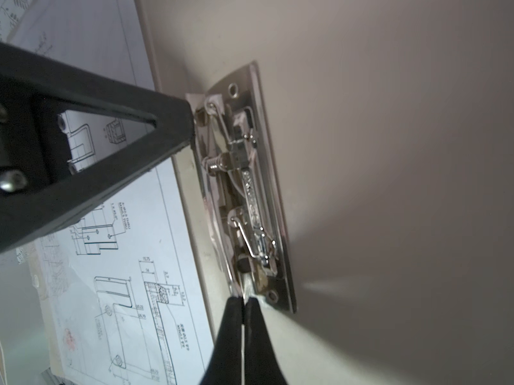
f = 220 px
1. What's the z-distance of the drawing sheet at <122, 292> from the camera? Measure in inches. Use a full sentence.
Seen from the camera, the drawing sheet at <122, 292> lies at a depth of 6.5 in.
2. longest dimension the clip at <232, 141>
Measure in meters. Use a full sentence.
Based on the photo, the length of the clip at <232, 141> is estimated at 0.092 m.
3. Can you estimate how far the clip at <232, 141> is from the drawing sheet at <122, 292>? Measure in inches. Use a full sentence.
A string stretched from the drawing sheet at <122, 292> to the clip at <232, 141> would measure 5.8 in.
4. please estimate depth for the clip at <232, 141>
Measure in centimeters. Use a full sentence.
Looking through the camera, the clip at <232, 141> is about 9.3 cm away.
